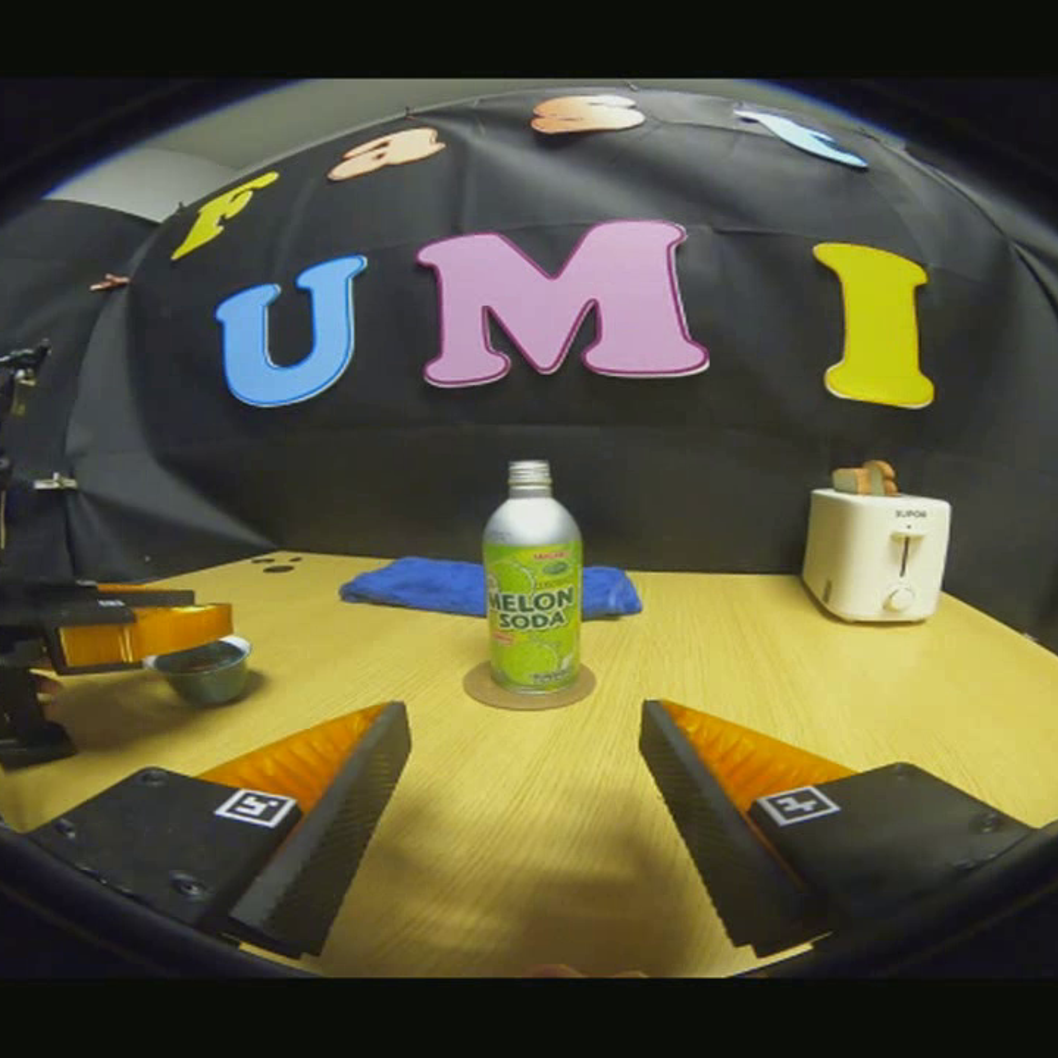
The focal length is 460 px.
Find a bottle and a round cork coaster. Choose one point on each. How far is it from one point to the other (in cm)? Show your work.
Bottle: at (531, 538), depth: about 29.2 cm
Round cork coaster: at (479, 685), depth: about 34.6 cm
Offset in the image plane: about 13.5 cm
Depth offset = 34.6 - 29.2 = 5.4 cm
Straight-line distance = sqrt(offset in the image plane^2 + depth offset^2) = sqrt(13.5^2 + 5.4^2) = 14.5 cm
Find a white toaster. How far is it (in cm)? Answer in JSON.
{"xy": [877, 534], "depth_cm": 36.9}
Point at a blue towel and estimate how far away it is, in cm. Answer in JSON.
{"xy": [420, 582], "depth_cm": 56.6}
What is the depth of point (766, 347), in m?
0.486
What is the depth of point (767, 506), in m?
0.575
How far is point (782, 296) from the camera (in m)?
0.449
